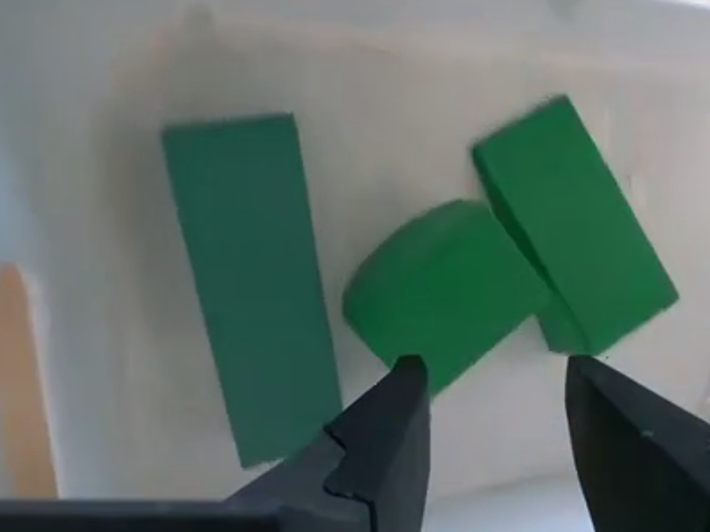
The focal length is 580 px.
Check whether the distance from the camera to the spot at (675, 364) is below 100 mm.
nope
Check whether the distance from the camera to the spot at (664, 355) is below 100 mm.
nope
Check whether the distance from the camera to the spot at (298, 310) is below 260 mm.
yep
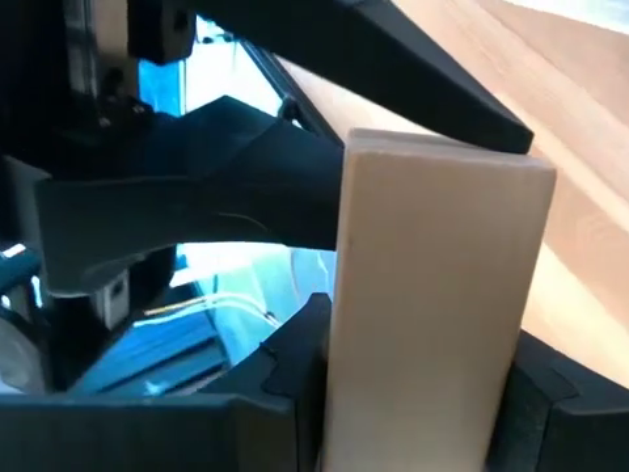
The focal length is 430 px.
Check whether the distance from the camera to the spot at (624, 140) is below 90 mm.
nope
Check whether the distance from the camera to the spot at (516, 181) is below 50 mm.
nope
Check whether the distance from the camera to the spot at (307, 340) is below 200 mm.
yep
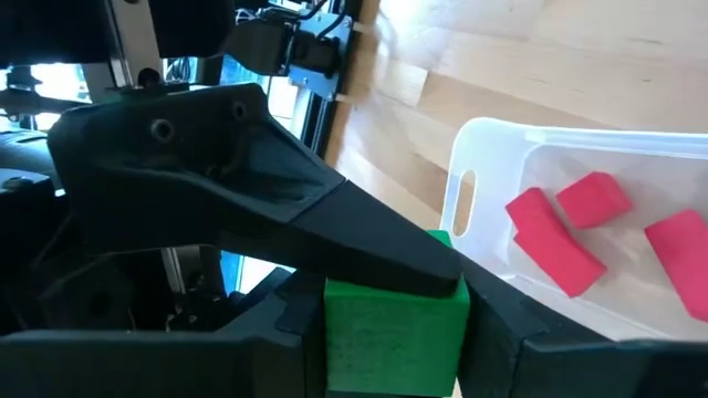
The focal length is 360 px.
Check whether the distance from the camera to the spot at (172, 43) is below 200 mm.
yep
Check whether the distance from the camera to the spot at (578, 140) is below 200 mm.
nope
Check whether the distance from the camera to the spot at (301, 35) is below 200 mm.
nope
